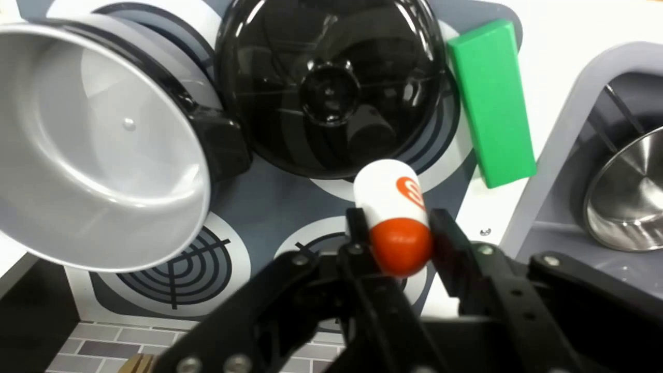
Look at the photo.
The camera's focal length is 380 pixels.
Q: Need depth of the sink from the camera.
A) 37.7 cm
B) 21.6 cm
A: B)
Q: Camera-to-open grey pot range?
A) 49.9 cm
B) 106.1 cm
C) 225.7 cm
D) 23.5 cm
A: D)
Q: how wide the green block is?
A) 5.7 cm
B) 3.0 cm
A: B)
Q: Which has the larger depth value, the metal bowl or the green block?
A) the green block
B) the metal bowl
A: B)
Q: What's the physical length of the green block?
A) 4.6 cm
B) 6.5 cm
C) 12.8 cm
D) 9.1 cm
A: D)
